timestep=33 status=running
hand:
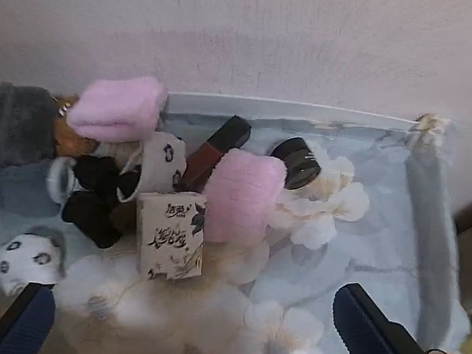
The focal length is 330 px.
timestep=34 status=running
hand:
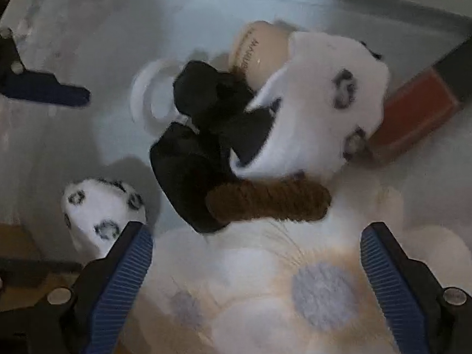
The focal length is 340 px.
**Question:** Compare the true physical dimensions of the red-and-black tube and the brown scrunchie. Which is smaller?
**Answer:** the brown scrunchie

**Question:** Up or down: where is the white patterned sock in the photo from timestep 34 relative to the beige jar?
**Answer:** down

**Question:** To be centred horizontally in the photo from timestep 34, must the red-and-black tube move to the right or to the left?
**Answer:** left

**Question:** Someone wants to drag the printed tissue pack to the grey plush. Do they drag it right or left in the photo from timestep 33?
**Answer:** left

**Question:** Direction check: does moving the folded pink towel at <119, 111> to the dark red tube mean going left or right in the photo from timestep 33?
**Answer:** right

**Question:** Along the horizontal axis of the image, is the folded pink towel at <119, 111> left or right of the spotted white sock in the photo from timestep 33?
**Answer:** right

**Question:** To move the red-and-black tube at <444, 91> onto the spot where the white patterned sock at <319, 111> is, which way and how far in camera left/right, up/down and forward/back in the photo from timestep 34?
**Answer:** 50 millimeters left, 9 millimeters down, 2 millimeters back

